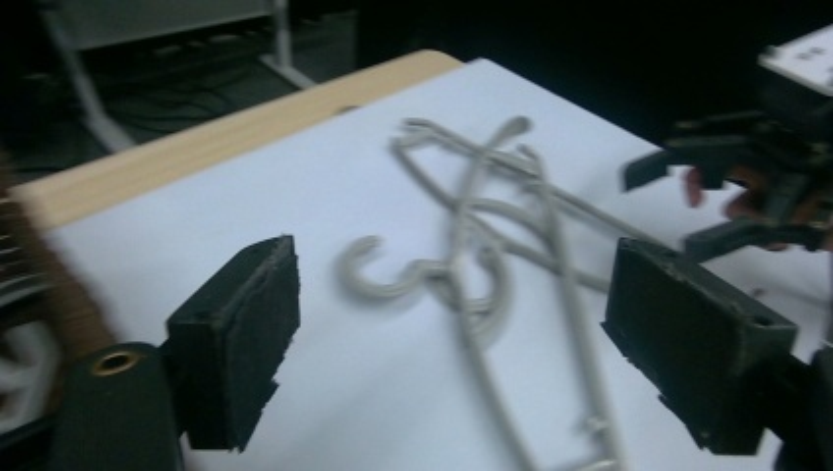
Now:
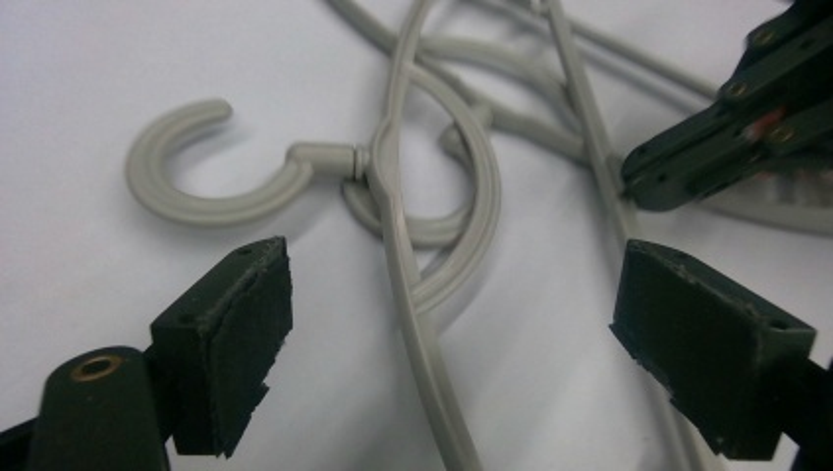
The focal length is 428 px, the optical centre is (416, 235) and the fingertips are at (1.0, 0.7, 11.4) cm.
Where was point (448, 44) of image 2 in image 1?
[483, 201]
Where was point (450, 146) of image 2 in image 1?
[485, 261]
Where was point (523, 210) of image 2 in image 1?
[524, 297]
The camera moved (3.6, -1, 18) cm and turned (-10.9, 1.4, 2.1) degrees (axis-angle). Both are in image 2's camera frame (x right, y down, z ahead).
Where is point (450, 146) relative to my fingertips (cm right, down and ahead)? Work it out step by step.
Match in image 1: (485, 261)
Lens distortion: small
Corrected for the turn = (485, 261) rotated by (10.9, -1.4, -2.1) degrees = (474, 177)
Parallax in y = 177 - 146 = 31 px
Pixels from centre = 177 - 235 = -58 px
Depth = (focal length * move down - pixels from centre * move ahead) / parallax = (428 * (-1) - (-58) * 18) / 31 = (-428 - (-1044)) / 31 = 616 / 31 = 19.9 cm
Right of the camera = (x - centre x) * depth / focal length = (450 - 416) * 19.9 / 428 = 1.6 cm
Down from the camera = (y - centre y) * depth / focal length = (146 - 235) * 19.9 / 428 = -4.1 cm
Offset = (right, down, depth) - fingertips = (1.6, -4.1, 19.9) - (1.0, 0.7, 11.4) = (0.6, -4.8, 8.5) cm
Is that point where the fingertips would close? no
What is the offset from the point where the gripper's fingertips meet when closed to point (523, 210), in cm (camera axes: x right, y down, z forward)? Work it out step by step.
Match in image 1: (524, 297)
Lens distortion: small, but there's too little parallax to triangulate reliably
Estimated depth ~ 18.7 cm
Right of the camera = (x - centre x) * depth / focal length = (523 - 416) * 18.7 / 428 = 4.7 cm
Down from the camera = (y - centre y) * depth / focal length = (210 - 235) * 18.7 / 428 = -1.1 cm
Offset = (right, down, depth) - fingertips = (4.7, -1.1, 18.7) - (1.0, 0.7, 11.4) = (3.7, -1.8, 7.3) cm
Is that point where the fingertips would close? no
